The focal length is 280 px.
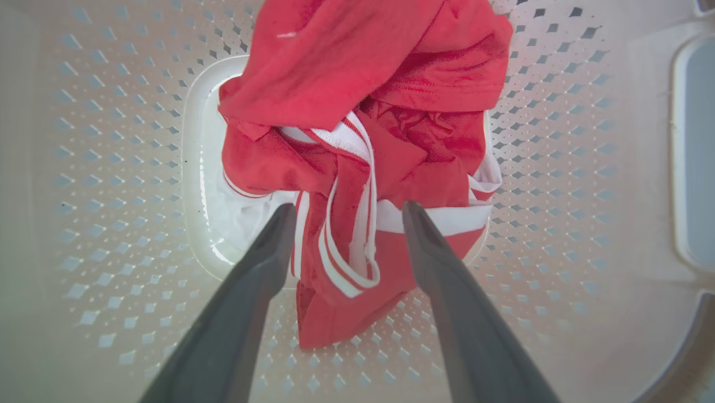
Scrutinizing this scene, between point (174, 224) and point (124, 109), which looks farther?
point (174, 224)

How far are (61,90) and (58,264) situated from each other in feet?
0.256

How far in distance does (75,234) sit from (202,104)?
129 millimetres

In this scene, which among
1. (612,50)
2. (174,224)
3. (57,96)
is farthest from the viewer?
(174,224)

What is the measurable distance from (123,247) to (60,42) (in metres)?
0.106

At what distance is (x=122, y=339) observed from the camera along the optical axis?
138 mm

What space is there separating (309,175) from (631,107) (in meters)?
0.172

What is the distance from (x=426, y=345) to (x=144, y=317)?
0.557ft

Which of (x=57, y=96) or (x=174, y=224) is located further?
(x=174, y=224)

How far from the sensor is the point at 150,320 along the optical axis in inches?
6.20

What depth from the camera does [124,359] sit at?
0.133 metres

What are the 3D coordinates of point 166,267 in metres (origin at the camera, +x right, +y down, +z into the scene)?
(-0.129, 0.045, 0.184)

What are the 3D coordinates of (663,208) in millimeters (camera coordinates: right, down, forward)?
(148, 3, 127)

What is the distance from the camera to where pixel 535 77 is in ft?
0.589

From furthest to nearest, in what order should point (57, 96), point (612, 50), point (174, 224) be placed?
point (174, 224)
point (612, 50)
point (57, 96)

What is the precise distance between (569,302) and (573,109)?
11.8 centimetres

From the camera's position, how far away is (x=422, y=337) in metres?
0.187

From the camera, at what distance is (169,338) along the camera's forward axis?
0.524 ft

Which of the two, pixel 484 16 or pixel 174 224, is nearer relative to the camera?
pixel 484 16

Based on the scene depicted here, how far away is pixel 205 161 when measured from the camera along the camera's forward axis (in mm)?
227

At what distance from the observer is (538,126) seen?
191 mm

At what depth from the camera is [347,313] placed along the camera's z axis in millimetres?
176

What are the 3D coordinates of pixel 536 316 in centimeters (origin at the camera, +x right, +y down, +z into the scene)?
(11.4, 7.3, 17.6)
